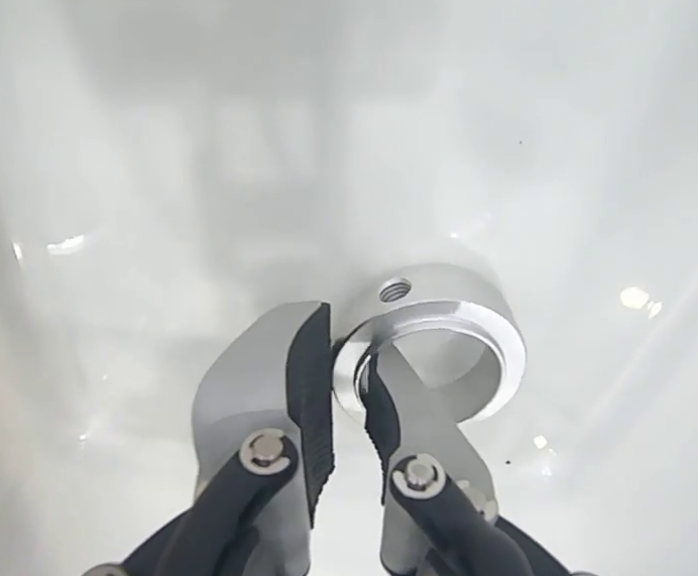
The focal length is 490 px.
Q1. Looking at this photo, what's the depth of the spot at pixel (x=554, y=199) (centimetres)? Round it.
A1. 11 centimetres

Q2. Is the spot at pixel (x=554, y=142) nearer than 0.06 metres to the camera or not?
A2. No

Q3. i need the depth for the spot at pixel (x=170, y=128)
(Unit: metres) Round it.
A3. 0.10 metres

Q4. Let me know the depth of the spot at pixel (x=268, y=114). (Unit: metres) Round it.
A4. 0.10 metres

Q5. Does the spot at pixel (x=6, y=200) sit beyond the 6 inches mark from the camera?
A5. No

